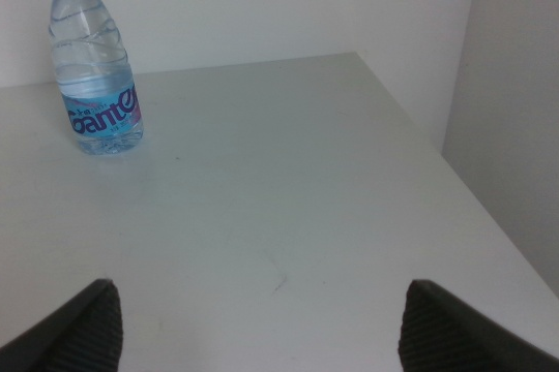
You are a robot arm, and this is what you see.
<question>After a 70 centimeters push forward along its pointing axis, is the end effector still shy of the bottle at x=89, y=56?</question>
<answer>no</answer>
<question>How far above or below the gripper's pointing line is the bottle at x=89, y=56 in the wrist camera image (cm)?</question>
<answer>Approximately 3.9 centimeters up.</answer>
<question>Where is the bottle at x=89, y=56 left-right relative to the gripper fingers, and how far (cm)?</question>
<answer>Best guess: 13.5 centimeters left.</answer>
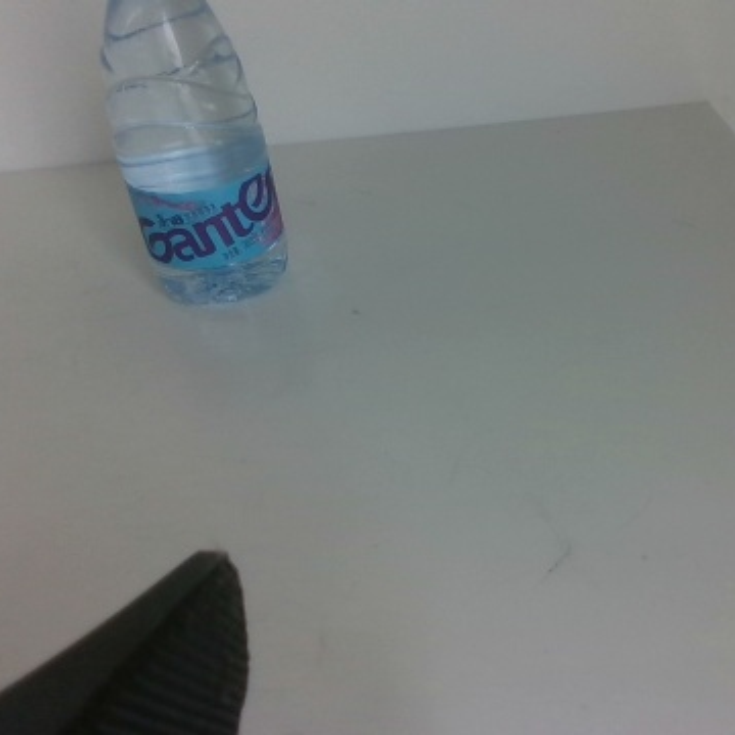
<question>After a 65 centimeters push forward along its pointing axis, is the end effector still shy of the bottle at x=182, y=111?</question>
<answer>no</answer>
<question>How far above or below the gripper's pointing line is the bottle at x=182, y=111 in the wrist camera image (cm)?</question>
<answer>Approximately 3.9 centimeters up.</answer>
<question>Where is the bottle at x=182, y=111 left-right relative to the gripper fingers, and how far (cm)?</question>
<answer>Best guess: 13.5 centimeters left.</answer>
